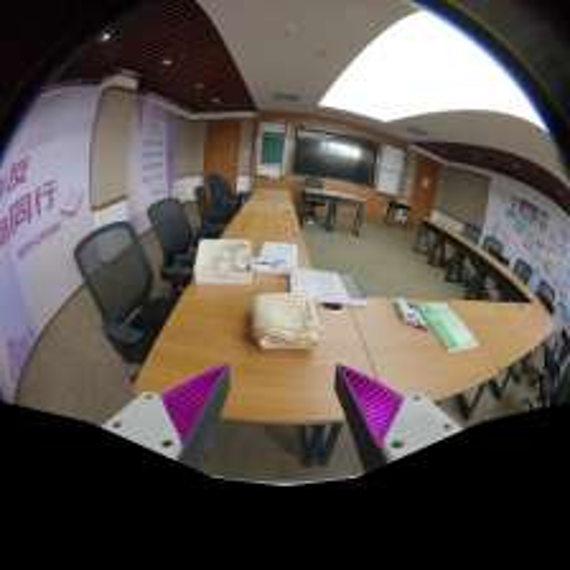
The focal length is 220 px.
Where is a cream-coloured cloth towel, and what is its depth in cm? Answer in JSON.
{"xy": [281, 319], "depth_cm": 60.0}
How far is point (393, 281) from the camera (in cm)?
272.7
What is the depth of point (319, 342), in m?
0.556
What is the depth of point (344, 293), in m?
0.794
